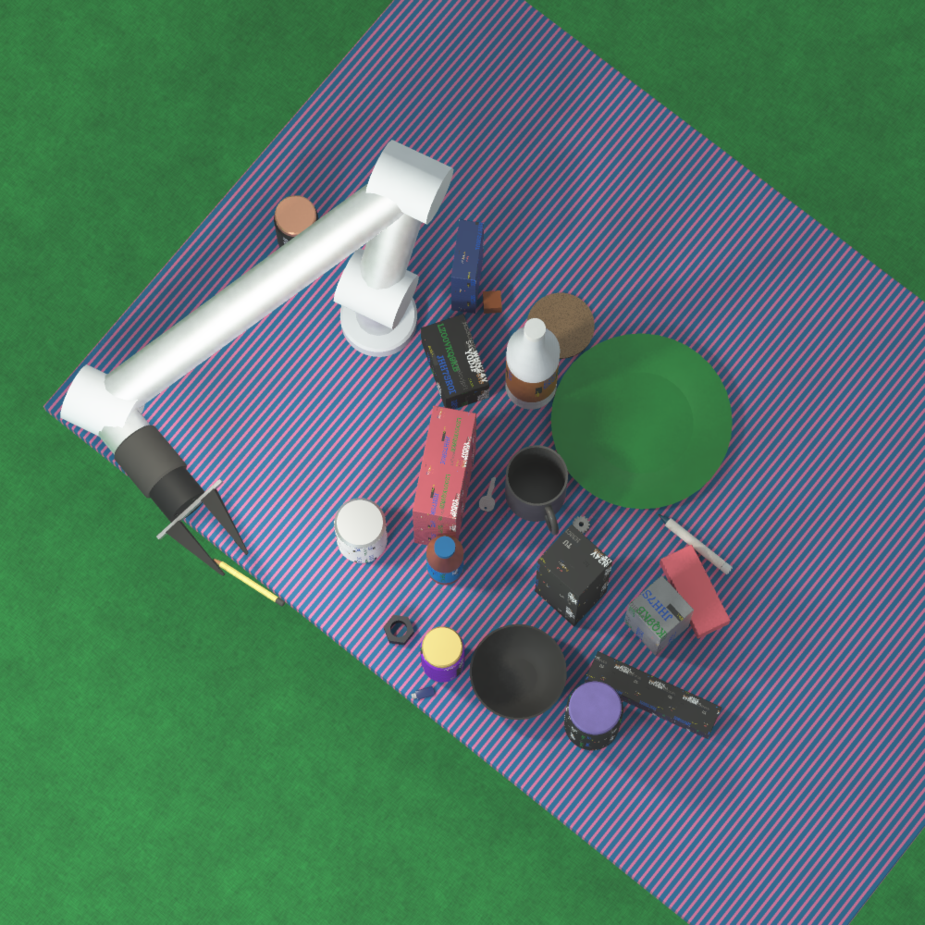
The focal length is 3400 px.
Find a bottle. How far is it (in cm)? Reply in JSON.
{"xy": [445, 560], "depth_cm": 483.9}
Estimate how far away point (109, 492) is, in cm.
592.4
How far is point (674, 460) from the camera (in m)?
4.995
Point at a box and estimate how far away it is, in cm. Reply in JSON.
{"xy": [467, 265], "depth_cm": 489.2}
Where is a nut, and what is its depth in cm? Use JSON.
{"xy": [402, 621], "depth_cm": 492.1}
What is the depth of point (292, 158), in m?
5.110
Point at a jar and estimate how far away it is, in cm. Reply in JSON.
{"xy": [442, 654], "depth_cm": 480.9}
